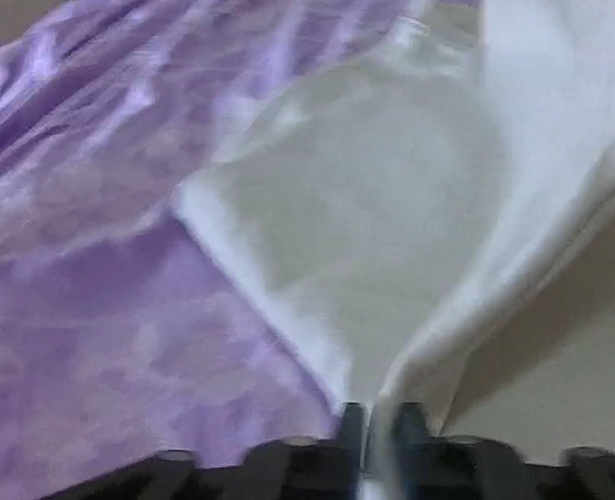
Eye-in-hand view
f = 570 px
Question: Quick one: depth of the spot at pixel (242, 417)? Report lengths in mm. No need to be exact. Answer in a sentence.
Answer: The distance from the camera to the spot at pixel (242, 417) comes out to 212 mm.

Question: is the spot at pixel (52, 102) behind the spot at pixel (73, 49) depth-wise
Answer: No.

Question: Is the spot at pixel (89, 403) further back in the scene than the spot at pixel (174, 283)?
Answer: No.

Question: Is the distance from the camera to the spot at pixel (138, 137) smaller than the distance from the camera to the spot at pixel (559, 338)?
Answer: No.

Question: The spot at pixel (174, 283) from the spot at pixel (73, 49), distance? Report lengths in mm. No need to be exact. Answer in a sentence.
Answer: The actual distance between the spot at pixel (174, 283) and the spot at pixel (73, 49) is close to 468 mm.

